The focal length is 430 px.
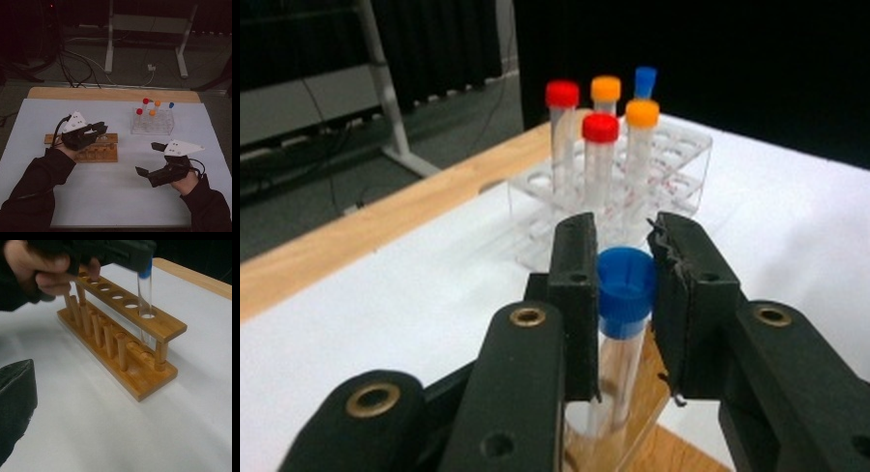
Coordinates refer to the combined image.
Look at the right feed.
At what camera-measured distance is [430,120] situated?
86.35 inches

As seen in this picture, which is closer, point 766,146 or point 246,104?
point 766,146

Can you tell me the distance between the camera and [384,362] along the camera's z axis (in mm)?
267

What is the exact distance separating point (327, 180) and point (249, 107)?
371 mm

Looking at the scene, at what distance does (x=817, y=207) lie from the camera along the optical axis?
0.383m

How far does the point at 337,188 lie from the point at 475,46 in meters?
1.208

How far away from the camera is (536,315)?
2.88 inches

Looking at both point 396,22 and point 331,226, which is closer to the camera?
point 331,226

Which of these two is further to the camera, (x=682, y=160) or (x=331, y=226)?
(x=331, y=226)

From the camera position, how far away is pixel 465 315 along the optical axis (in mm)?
295

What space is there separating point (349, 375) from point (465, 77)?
96.03 inches

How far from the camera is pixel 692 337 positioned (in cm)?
7.5

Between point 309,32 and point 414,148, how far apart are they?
1.880 feet

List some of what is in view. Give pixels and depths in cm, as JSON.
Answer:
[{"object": "blue-capped tube", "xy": [622, 313], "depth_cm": 9.0}]

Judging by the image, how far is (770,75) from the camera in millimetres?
821

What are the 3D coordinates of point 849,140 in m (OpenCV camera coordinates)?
(0.531, -0.173, 0.732)

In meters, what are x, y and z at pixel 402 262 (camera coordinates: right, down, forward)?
(-0.118, 0.021, 0.341)

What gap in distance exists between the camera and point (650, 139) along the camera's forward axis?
0.275m
